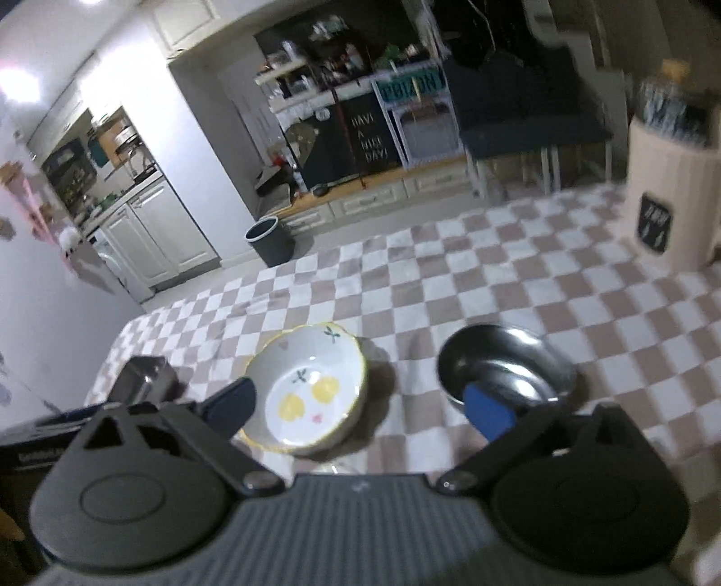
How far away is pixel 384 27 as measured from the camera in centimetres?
143.8

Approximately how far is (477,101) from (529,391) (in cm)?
166.2

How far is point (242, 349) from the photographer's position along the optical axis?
444mm

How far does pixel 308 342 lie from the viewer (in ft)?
1.205

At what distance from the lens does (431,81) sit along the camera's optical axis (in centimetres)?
140.9

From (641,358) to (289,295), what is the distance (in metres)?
0.452

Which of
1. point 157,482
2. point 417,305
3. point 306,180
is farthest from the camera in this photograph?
point 306,180

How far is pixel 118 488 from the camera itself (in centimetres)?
4.3

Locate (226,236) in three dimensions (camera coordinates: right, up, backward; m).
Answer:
(-0.924, 0.489, -2.132)

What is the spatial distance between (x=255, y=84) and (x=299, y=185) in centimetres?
78.9

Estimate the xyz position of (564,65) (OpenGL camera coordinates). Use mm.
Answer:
(1064, 1269, -1159)

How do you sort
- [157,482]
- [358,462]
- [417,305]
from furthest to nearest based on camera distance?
[417,305] → [358,462] → [157,482]

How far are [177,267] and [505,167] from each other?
2405 millimetres

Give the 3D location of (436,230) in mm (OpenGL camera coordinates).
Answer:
(107, 112, -463)

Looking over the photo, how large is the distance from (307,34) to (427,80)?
72.5 centimetres

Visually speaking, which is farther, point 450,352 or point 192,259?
point 192,259

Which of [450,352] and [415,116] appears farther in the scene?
[415,116]

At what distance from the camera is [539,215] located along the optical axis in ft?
1.338

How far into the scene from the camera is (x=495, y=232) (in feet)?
1.368

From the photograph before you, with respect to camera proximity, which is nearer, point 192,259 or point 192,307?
point 192,307

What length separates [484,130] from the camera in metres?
1.450

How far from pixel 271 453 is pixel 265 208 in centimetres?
205.4

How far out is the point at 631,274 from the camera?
0.936ft
